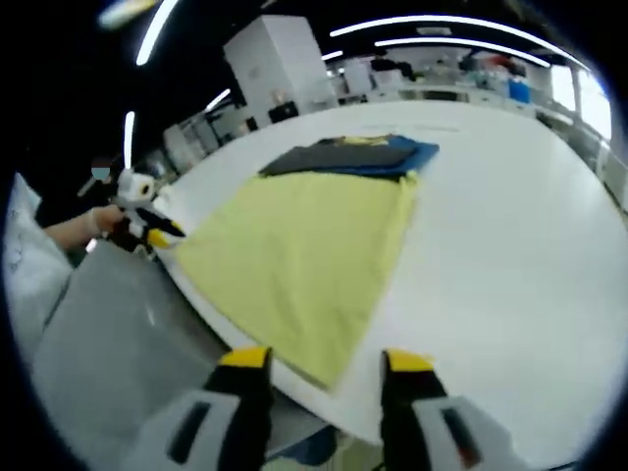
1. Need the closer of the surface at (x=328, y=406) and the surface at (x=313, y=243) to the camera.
The surface at (x=328, y=406), it seems.
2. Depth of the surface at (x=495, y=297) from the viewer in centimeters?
Its depth is about 11.0 cm.
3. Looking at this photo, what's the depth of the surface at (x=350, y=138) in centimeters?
Looks like 41.8 cm.
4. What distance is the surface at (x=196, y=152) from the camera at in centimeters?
436.9 cm.
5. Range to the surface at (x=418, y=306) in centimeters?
Looks like 13.1 cm.
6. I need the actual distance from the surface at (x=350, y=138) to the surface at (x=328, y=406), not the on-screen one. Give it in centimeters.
Best guess: 48.2 cm.
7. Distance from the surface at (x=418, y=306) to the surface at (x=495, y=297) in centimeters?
My estimate is 6.4 cm.
